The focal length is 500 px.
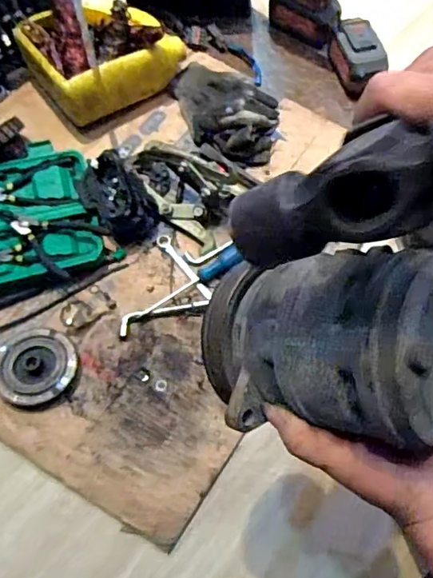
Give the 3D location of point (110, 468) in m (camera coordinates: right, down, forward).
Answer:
(-0.127, 0.231, 0.687)

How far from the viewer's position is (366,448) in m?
0.276

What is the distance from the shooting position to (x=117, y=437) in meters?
0.702

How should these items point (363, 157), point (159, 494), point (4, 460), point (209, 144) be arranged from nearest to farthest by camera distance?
point (363, 157)
point (159, 494)
point (4, 460)
point (209, 144)

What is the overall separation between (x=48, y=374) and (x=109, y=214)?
23.4 centimetres

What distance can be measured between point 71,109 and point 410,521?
2.613 ft

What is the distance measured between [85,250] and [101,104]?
0.253 m

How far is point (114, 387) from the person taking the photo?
0.731 metres

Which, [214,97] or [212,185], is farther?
[214,97]

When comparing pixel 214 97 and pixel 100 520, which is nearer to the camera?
pixel 100 520

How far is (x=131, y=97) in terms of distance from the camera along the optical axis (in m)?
0.875

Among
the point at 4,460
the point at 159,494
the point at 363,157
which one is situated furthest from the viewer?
the point at 4,460

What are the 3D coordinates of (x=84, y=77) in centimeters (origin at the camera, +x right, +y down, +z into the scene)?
(-18.9, -32.2, 81.3)

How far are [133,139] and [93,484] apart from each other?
1.755 ft

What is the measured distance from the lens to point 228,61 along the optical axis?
947 millimetres

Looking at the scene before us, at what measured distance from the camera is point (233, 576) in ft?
2.029

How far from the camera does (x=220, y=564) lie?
0.627 meters

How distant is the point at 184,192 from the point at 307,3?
43.2 cm

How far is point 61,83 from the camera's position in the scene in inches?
32.08

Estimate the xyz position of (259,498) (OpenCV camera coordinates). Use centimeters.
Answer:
(6.1, 27.3, 65.4)

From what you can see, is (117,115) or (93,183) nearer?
(93,183)

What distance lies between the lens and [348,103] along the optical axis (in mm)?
892

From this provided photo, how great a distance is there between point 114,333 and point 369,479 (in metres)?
0.532
